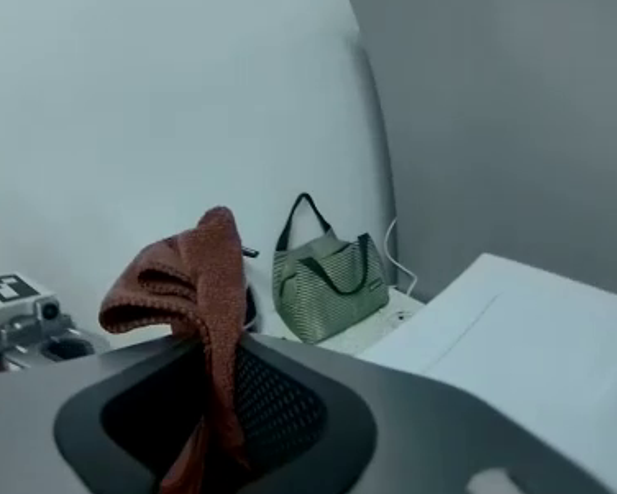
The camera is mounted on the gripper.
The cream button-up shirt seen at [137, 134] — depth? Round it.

I don't see any cream button-up shirt in this image.

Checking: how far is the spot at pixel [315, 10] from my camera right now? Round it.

roughly 48 centimeters

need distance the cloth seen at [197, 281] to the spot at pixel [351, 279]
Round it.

roughly 46 centimeters

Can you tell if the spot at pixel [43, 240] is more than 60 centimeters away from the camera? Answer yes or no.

no

